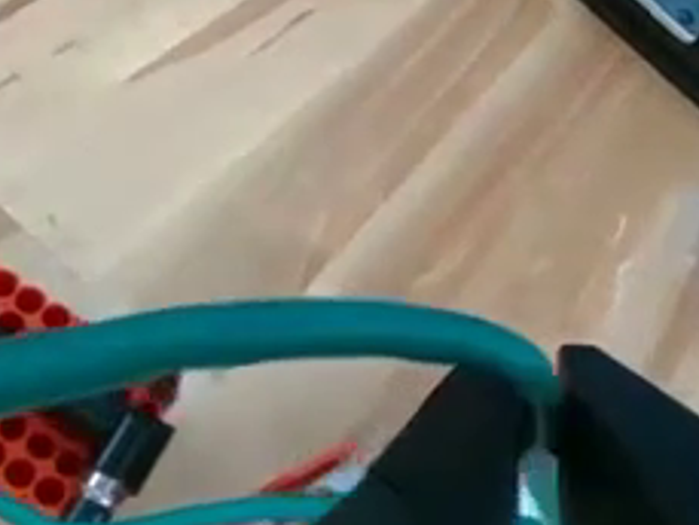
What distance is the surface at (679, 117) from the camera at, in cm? It's about 44.8 centimetres away.
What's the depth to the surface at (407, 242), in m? Roughly 0.338 metres.
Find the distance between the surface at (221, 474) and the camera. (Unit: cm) Roughly 26.9 centimetres from the viewpoint.
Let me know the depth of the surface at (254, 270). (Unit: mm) Depth: 305 millimetres.
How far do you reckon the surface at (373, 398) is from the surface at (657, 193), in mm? approx 181 millimetres
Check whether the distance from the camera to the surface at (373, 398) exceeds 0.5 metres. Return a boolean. false
